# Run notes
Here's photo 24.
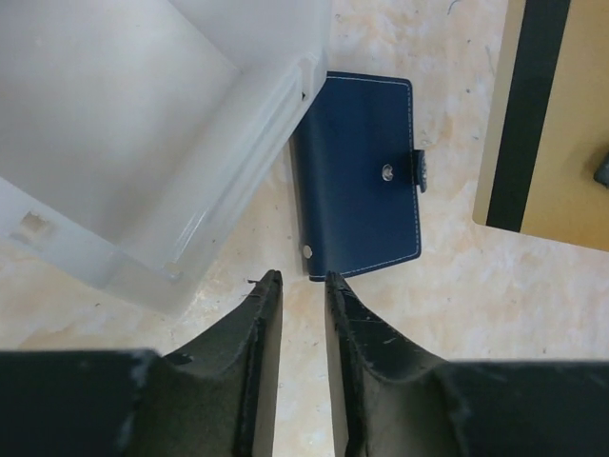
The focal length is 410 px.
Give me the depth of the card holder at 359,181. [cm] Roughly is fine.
22 centimeters
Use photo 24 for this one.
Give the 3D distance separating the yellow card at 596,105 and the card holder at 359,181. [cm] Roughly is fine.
11 centimeters
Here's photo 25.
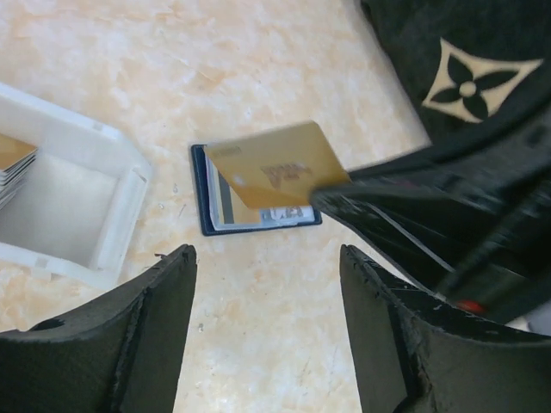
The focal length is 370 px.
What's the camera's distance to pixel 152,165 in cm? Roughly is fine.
39 centimeters
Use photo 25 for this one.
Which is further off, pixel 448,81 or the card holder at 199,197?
pixel 448,81
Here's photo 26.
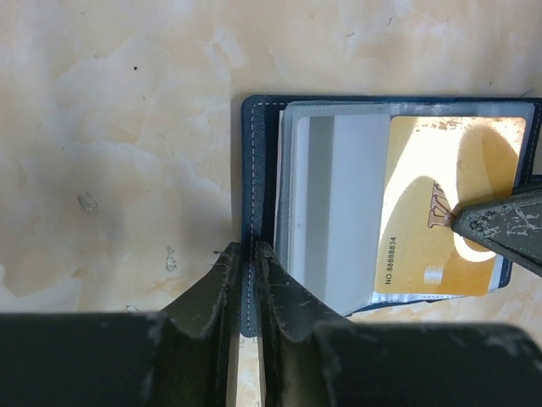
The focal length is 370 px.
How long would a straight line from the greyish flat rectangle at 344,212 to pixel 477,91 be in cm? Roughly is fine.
9 centimeters
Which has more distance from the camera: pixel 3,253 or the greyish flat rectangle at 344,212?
the greyish flat rectangle at 344,212
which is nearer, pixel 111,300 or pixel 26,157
pixel 26,157
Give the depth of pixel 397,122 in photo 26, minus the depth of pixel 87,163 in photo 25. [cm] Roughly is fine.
-18 centimeters
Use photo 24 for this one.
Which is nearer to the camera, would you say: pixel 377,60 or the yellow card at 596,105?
the yellow card at 596,105
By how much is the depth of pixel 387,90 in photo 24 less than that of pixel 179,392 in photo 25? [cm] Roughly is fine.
12 centimeters
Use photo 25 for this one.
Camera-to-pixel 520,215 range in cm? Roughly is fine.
12 centimeters
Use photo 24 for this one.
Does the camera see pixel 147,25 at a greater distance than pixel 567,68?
yes
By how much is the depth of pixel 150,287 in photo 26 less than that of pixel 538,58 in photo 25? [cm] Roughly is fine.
34 centimeters
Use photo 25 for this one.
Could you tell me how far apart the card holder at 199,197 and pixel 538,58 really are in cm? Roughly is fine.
47 centimeters
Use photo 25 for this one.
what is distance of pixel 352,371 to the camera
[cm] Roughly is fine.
45 centimeters
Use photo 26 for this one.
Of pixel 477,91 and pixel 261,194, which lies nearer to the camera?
pixel 261,194
